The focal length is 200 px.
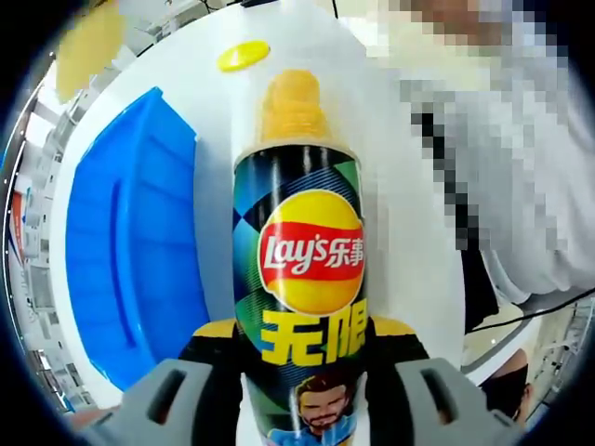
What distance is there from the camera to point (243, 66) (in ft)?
0.55

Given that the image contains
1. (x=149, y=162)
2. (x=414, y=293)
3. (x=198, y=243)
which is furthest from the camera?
(x=198, y=243)

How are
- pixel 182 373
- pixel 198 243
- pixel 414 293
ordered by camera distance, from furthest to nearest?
pixel 198 243, pixel 414 293, pixel 182 373

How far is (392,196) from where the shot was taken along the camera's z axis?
131 mm

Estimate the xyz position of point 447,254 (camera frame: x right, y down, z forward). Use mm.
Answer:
(110, 21, 120)

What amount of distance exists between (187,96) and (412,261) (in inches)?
11.72

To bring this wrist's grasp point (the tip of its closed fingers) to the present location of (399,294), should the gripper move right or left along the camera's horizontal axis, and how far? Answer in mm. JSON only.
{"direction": "right", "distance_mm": 70}

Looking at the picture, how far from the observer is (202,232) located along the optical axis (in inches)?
5.65

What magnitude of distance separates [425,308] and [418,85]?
21.8 cm

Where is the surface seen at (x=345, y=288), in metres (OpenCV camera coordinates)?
(0.016, 0.023, 0.070)

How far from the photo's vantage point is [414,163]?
13.2 cm

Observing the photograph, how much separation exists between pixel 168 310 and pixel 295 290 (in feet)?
0.30

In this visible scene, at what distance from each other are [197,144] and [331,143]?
14.6cm

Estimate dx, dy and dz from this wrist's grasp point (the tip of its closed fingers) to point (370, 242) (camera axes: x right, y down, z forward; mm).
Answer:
(48, -40, 4)

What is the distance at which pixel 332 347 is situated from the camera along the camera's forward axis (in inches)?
2.54

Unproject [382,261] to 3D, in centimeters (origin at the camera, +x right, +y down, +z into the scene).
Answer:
(5.4, 2.4, 12.6)

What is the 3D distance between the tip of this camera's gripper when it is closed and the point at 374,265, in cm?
5.6

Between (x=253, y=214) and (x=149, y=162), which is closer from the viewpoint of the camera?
(x=253, y=214)

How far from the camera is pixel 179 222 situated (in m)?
0.13

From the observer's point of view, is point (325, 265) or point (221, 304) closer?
point (325, 265)

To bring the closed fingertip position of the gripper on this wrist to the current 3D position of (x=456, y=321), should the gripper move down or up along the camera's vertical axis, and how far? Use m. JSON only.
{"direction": "down", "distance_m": 0.028}

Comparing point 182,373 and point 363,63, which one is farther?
point 363,63

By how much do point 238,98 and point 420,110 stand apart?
180 millimetres

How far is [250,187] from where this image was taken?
0.08m

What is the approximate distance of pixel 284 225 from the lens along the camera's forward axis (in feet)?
0.23

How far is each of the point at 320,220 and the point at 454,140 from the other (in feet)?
0.55

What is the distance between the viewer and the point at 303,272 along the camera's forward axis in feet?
0.22
